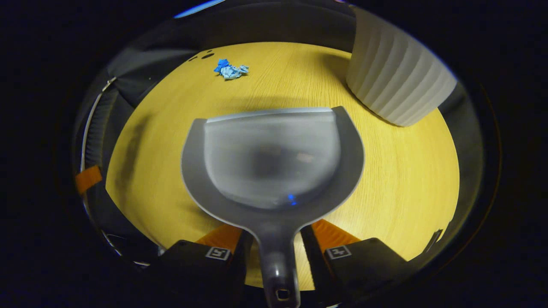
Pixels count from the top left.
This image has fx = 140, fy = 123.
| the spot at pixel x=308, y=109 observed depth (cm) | 16 |
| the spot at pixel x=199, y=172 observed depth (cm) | 14 |
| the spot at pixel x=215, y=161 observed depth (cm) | 16 |
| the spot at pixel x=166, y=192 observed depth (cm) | 14 |
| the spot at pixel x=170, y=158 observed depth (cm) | 16 |
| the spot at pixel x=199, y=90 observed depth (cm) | 22 |
